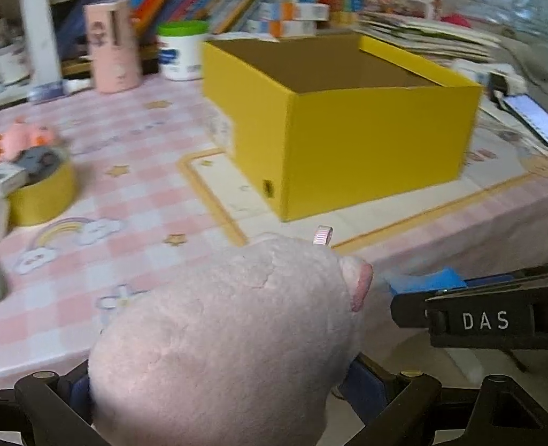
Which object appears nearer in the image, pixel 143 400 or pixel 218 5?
pixel 143 400

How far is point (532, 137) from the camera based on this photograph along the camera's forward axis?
23.08 inches

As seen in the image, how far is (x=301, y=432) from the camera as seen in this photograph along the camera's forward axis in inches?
4.00

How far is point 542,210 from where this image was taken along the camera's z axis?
18.13 inches

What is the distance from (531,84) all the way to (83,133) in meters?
1.617

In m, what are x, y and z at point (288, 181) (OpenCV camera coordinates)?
(0.012, -0.034, 0.333)

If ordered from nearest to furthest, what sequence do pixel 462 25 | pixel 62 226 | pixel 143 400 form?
pixel 143 400
pixel 62 226
pixel 462 25

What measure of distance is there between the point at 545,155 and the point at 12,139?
783 millimetres

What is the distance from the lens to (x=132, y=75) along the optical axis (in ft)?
2.071

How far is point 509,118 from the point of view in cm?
64.0

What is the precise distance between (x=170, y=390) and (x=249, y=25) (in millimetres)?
881

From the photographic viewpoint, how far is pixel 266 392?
9.5cm

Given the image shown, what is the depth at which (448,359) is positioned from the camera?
109.0 cm

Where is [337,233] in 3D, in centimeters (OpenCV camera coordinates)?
(5.5, 0.9, 34.7)

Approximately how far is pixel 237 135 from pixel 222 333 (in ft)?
1.074

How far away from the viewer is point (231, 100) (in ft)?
1.295

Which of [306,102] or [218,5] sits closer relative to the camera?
[306,102]

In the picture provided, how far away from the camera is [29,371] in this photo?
0.220 meters

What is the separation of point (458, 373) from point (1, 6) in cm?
157.1

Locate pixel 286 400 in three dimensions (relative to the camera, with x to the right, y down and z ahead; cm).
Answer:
(0.4, 4.6, 9.8)

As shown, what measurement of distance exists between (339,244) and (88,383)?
263mm

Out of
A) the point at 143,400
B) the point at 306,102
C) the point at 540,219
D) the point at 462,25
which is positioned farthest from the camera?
the point at 462,25

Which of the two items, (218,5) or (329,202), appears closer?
(329,202)
